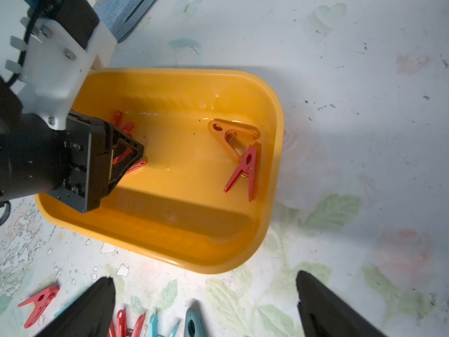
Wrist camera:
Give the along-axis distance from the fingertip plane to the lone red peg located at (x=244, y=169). 12.6cm
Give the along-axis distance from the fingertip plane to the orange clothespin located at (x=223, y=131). 15.7cm
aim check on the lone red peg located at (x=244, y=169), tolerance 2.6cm No
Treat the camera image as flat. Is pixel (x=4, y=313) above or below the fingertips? Below
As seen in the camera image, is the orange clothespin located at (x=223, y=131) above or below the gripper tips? Above
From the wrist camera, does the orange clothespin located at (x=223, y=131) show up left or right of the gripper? Right
